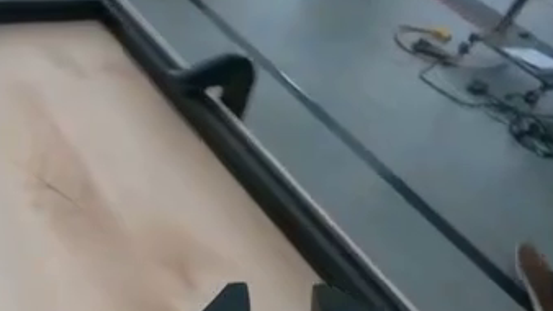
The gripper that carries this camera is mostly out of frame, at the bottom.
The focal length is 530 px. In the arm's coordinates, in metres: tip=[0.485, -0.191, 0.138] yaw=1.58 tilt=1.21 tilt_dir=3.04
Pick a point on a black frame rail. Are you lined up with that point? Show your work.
Black frame rail: at (244, 159)
Where the gripper would land, going straight down: below the image
Offset right in the image ≈ 0.038 m
Offset up in the image ≈ 0.231 m
Image right, in the arm's axes = (cos(yaw), sin(yaw)) = (cos(1.58), sin(1.58)) = (-0.009, 1.000)
Image up, in the arm's axes = (-sin(yaw), cos(yaw)) = (-1.000, -0.009)
Move = offset right · image right + offset up · image up = 0.038 · (-0.009, 1.000) + 0.231 · (-1.000, -0.009) = (-0.231, 0.036) m
Target = tip + move = (0.485, -0.191) + (-0.231, 0.036) = (0.254, -0.155) m
Distance to move = √((-0.231)² + 0.036²) = 0.234 m
Lined up (within 0.02 m)? 0.234 ≥ 0.02, so no
